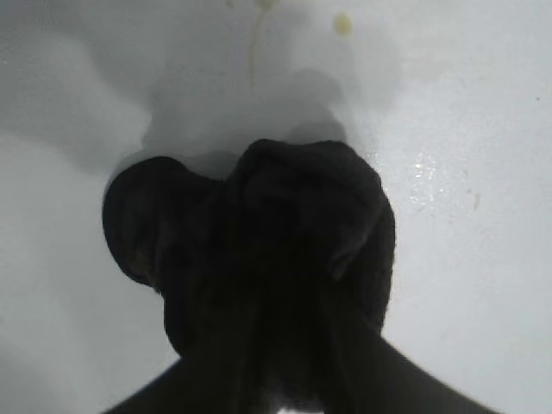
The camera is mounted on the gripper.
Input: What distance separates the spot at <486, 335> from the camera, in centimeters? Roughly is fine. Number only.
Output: 20
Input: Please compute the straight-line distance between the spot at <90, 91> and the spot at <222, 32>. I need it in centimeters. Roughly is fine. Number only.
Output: 5
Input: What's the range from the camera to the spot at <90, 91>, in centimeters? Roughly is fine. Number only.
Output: 16
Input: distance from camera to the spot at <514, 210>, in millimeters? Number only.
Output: 173
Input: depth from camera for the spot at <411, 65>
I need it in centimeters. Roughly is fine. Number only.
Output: 15
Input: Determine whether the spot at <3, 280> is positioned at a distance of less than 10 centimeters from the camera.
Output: no
